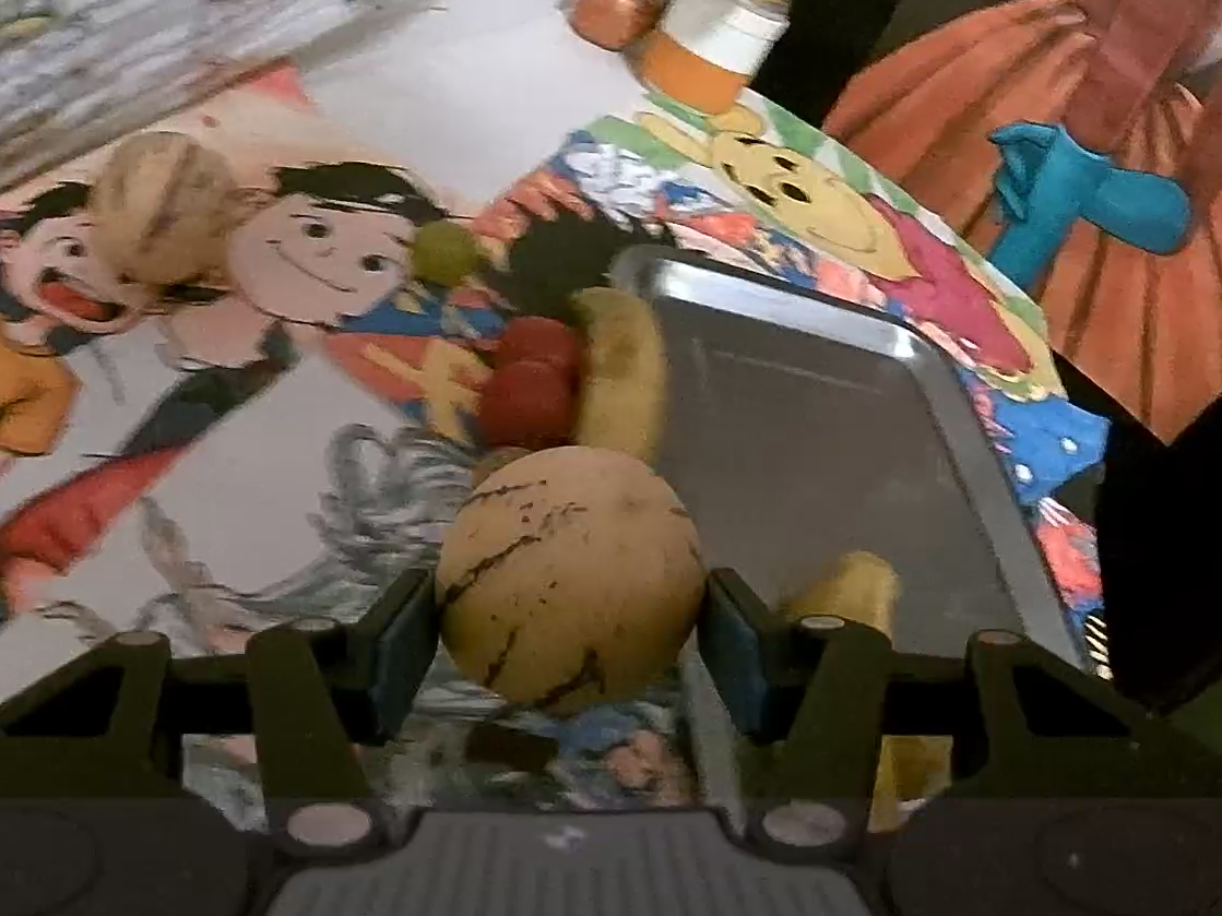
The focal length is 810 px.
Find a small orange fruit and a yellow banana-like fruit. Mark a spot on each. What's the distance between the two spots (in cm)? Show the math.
Small orange fruit: at (612, 11), depth ≈ 57.6 cm
Yellow banana-like fruit: at (623, 369), depth ≈ 26.9 cm
Offset in the image plane ≈ 28.8 cm
Depth offset = 57.6 - 26.9 = 30.7 cm
Total distance = √(offset in the image plane² + depth offset²) = √(28.8² + 30.7²) = 42.1 cm
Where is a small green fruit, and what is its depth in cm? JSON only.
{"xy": [446, 251], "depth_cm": 30.7}
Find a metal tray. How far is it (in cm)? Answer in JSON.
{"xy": [822, 402], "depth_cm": 36.6}
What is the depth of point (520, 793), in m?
0.183
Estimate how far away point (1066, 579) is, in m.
0.356
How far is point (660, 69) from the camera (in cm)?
56.4
